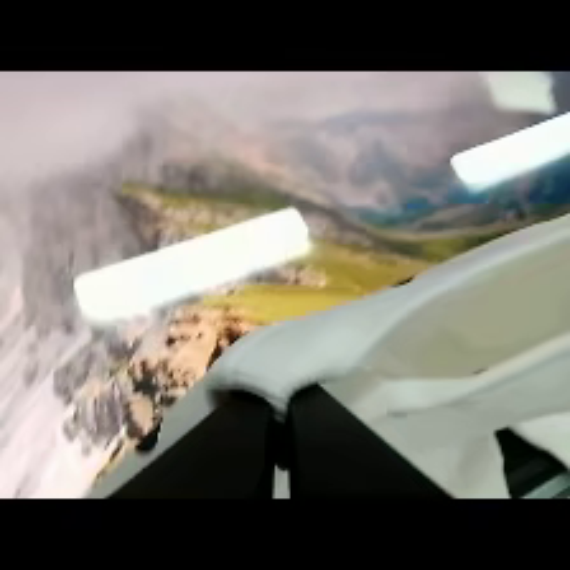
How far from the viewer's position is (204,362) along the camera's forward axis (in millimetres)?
583

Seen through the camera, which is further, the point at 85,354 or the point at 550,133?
the point at 550,133

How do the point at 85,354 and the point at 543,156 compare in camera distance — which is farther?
the point at 543,156

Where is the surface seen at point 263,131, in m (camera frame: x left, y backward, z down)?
(0.003, -0.721, -0.193)

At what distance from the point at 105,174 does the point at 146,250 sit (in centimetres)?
10.4

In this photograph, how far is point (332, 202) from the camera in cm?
69.8

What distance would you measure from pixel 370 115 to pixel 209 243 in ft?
0.902

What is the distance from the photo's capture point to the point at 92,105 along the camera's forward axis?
0.690 meters

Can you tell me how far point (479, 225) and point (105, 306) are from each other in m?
0.434

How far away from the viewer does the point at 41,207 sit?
2.079 feet

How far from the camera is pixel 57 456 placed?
529 millimetres

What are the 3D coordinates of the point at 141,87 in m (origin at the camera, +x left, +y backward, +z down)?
(0.145, -0.711, -0.241)

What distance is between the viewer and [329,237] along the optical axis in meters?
0.671

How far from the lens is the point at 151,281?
614 millimetres

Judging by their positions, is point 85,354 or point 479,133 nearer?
point 85,354

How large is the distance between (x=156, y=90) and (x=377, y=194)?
286 millimetres

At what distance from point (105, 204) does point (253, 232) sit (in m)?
0.159

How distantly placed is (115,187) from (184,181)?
0.075m

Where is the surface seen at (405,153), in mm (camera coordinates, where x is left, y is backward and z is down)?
(-169, -741, -171)

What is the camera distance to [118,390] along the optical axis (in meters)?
0.558

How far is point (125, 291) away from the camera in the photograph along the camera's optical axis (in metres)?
0.603
